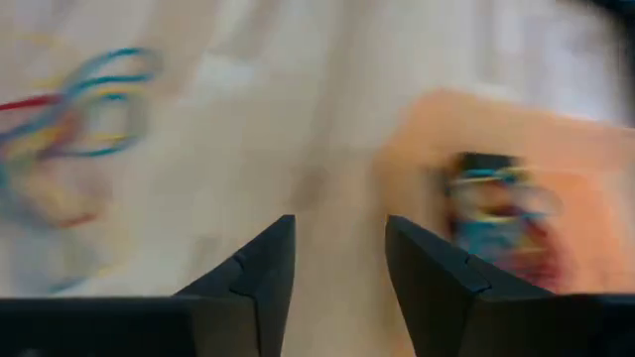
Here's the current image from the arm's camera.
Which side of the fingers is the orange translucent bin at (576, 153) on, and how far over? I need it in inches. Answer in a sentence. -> The lateral move that lines the hand up with the orange translucent bin is 8.0 inches right.
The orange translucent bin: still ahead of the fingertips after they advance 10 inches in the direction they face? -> no
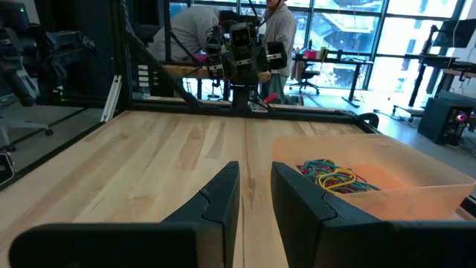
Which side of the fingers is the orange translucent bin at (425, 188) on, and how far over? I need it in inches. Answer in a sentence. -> The lateral move that lines the hand up with the orange translucent bin is 9.2 inches right.
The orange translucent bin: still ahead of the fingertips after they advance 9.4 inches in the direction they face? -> no
